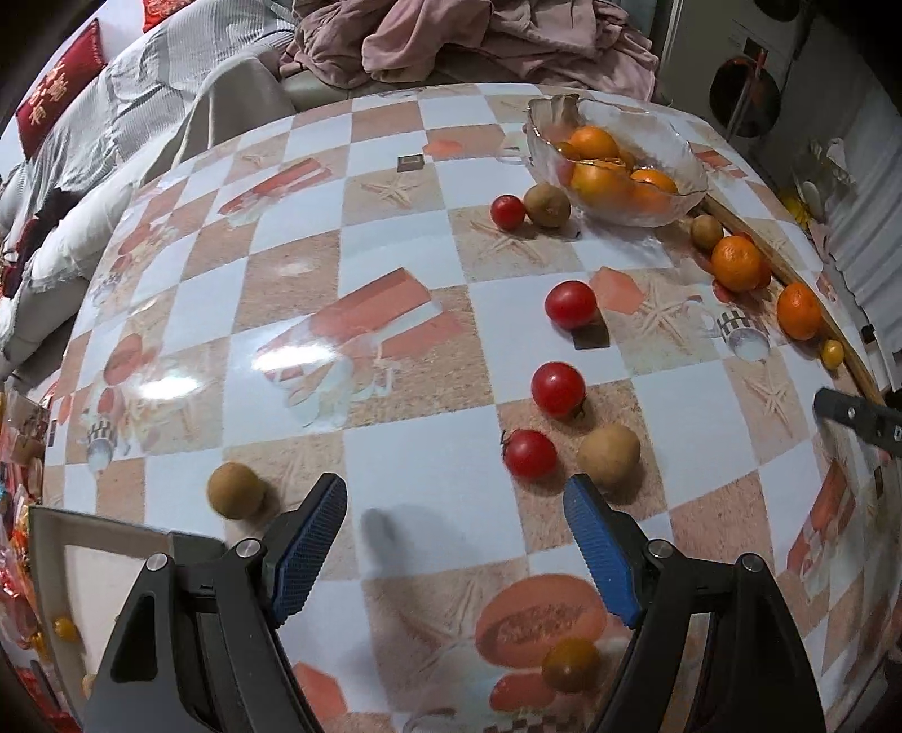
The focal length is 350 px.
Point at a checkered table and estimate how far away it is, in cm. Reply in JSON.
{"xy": [394, 451], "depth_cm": 14.0}
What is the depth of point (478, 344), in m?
0.158
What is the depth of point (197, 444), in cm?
14.2
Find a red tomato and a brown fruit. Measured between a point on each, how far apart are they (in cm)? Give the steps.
Red tomato: pixel (530, 454), depth ≈ 12.3 cm
Brown fruit: pixel (609, 457), depth ≈ 11.5 cm
Gap across the image ≈ 2.9 cm
Depth gap = 12.3 - 11.5 = 0.8 cm
Straight-line distance = √(gap across the image² + depth gap²) = √(2.9² + 0.8²) = 3.0 cm
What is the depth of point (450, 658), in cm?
10.6
